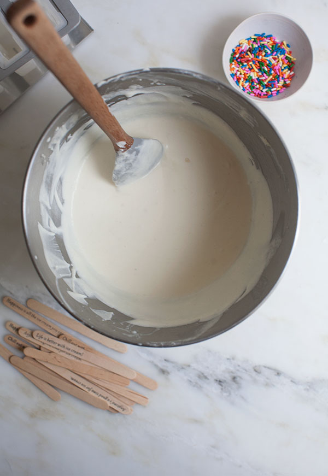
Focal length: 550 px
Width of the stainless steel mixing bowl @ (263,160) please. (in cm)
23 cm
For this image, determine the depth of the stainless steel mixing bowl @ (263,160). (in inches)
19 in
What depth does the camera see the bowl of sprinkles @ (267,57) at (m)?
0.50 m
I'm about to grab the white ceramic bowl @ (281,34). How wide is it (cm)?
8 cm
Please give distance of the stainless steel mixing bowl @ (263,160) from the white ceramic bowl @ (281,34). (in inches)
5 in
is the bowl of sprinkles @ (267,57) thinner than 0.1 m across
Yes
